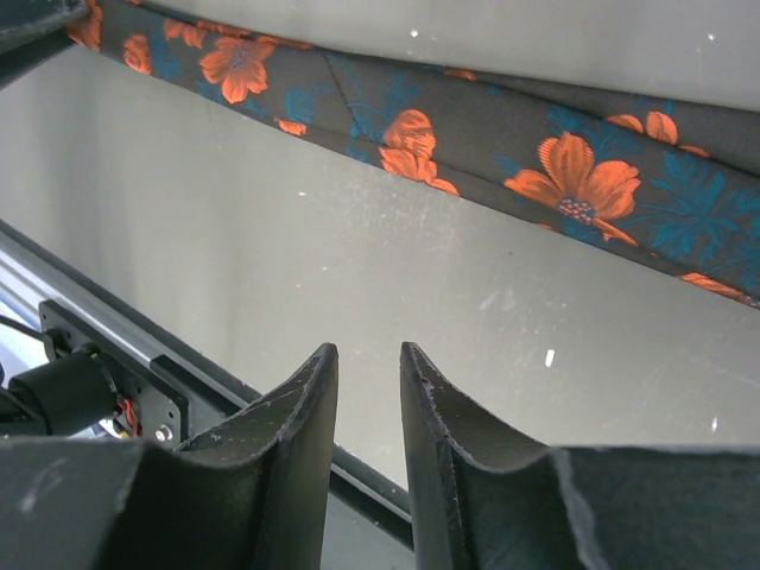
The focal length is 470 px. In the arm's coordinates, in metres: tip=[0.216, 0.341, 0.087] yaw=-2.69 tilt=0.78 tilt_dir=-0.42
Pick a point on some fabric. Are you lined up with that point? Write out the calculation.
Fabric: pixel (647, 178)
Spot straight below the gripper: (458, 292)
Error right in the image ≈ 0.067 m
Error up in the image ≈ 0.054 m
Image right, in the arm's axes = (cos(yaw), sin(yaw)) = (cos(-2.69), sin(-2.69)) = (-0.900, -0.436)
Image up, in the arm's axes = (-sin(yaw), cos(yaw)) = (0.436, -0.900)
Move = error right * image right + error up * image up = 0.067 * (-0.900, -0.436) + 0.054 * (0.436, -0.900) = (-0.037, -0.078) m
Target = tip + move = (0.216, 0.341) + (-0.037, -0.078) = (0.179, 0.263) m
Distance to move = sqrt((-0.037)^2 + (-0.078)^2) = 0.086 m
Lined up (within 0.02 m)? 0.086 >= 0.02, so no
